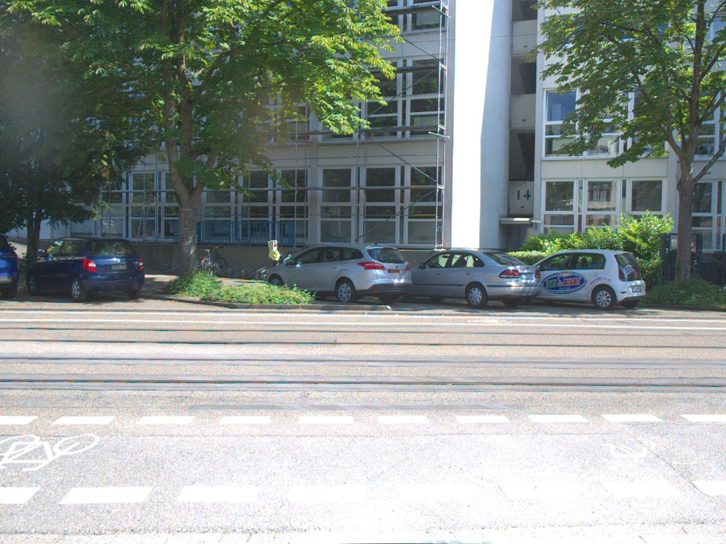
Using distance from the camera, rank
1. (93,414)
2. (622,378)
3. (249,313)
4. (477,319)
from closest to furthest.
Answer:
(93,414) < (622,378) < (477,319) < (249,313)

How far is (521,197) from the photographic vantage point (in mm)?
32867

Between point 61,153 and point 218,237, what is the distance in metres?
9.12

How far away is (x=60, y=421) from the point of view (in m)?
6.56

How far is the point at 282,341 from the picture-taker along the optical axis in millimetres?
11288

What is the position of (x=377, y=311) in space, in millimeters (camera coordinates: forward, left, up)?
(16630, -341, -844)

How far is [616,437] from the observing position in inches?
238

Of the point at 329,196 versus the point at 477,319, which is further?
the point at 329,196

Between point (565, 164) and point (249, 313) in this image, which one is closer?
point (249, 313)

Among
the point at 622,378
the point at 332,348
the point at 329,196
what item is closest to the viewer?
the point at 622,378

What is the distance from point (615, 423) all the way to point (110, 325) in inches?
381

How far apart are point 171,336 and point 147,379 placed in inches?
143

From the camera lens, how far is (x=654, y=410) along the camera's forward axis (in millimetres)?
6890

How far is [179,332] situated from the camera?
1231 cm

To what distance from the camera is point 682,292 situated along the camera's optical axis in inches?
768

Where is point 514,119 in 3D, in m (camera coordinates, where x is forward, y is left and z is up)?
(32.86, -6.87, 6.57)

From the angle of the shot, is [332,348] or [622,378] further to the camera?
[332,348]

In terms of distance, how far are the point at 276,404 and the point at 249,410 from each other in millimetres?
331

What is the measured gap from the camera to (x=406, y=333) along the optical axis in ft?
40.2

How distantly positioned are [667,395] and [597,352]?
2846mm

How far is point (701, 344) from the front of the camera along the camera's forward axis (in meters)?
11.4

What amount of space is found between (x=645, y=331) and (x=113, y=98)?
15.3 metres

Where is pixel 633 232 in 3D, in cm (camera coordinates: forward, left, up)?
(2504, -938, 131)
